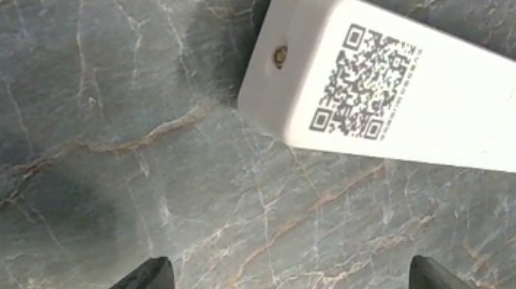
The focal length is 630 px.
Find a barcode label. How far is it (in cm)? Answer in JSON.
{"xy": [376, 59], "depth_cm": 14.5}
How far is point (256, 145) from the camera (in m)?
0.164
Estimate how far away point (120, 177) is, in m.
0.142
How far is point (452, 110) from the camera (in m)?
0.175
